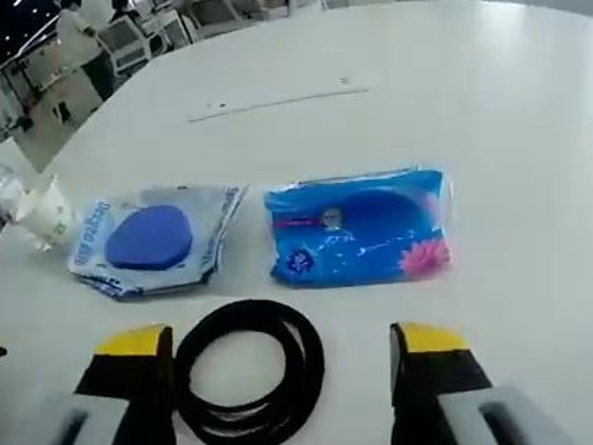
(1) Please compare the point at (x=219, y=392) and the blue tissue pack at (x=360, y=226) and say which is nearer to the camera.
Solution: the point at (x=219, y=392)
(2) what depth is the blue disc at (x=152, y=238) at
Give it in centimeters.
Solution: 27.3 cm
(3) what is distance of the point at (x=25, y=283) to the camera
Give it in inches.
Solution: 12.0 in
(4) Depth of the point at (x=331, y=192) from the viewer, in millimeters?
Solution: 221 mm
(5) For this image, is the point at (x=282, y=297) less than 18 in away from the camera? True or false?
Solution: true
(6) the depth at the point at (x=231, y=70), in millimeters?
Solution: 575 mm
